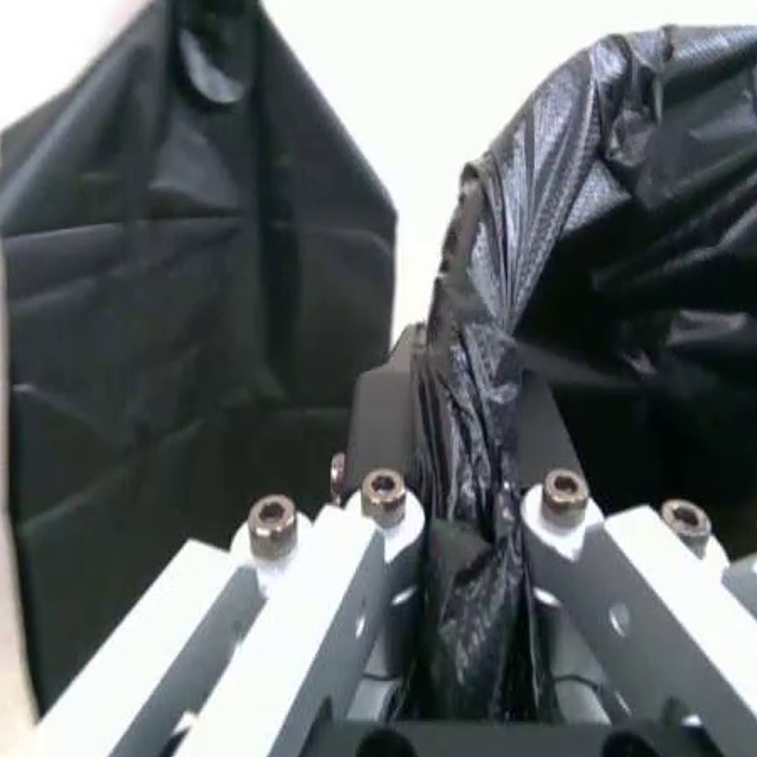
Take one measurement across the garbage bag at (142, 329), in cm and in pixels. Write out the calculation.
Real span ≈ 27.0 cm
Opposite edges: (9, 337), (389, 317)
Apparent span = √((389 - 9)² + (337 - 317)²) = 381 px
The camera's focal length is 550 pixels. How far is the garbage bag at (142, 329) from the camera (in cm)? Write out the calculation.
Distance = focal length × real span / apparent span = 550 × 27.0 / 381 = 39.0 cm
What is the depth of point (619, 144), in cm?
12.7
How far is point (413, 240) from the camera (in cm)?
53.8
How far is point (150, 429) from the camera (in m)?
0.377
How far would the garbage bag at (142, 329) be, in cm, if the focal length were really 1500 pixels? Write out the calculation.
Distance = focal length × real span / apparent span = 1500 × 27.0 / 381 = 106.3 cm
